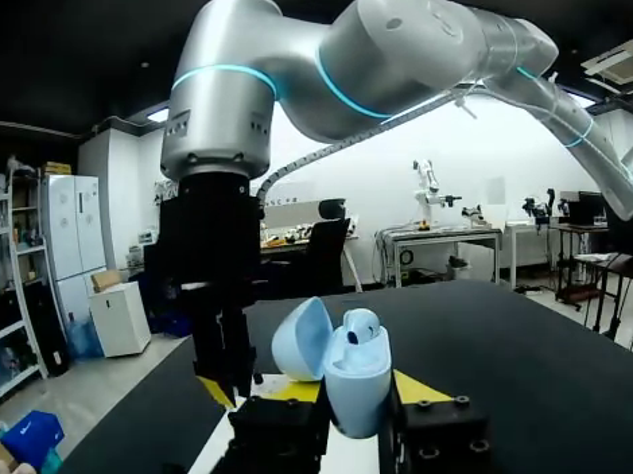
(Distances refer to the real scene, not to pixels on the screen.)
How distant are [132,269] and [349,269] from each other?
2.551 m

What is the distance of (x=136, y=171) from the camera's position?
11.049 feet

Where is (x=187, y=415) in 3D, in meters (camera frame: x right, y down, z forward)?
(-0.159, 0.196, 0.256)

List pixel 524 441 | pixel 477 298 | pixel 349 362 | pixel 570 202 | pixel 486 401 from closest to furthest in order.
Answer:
1. pixel 349 362
2. pixel 524 441
3. pixel 486 401
4. pixel 477 298
5. pixel 570 202

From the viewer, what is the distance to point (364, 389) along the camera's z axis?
0.079 meters

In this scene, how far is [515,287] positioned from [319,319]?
130.35 inches

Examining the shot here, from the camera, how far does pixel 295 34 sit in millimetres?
190

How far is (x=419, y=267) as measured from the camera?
118.75 inches

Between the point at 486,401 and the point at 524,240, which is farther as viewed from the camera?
the point at 524,240

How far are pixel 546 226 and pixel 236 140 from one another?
10.314ft

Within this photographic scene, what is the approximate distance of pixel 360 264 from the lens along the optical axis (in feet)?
10.018

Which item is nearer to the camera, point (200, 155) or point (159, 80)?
point (200, 155)

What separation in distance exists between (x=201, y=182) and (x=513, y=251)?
3.108 m

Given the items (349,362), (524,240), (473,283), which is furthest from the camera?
(524,240)

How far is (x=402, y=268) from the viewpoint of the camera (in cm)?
275.7

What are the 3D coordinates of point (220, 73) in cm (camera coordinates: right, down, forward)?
(-7.6, -12.3, 18.0)

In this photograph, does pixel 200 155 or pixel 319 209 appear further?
pixel 319 209

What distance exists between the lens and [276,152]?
3178 millimetres

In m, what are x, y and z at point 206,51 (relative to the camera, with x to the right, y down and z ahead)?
(-0.093, -0.148, 0.180)

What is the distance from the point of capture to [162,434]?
219 mm

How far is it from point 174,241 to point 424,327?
39.2 centimetres

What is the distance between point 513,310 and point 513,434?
1.075ft

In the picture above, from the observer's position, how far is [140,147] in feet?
11.201
